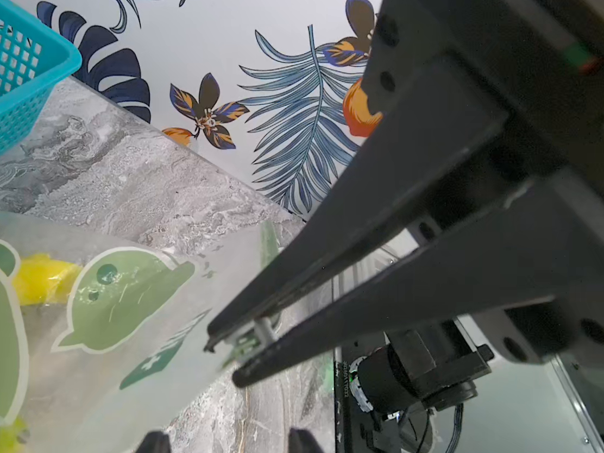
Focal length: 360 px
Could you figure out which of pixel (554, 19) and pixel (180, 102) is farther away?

Pixel (180, 102)

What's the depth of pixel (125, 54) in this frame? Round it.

21 in

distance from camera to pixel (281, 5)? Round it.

20 in

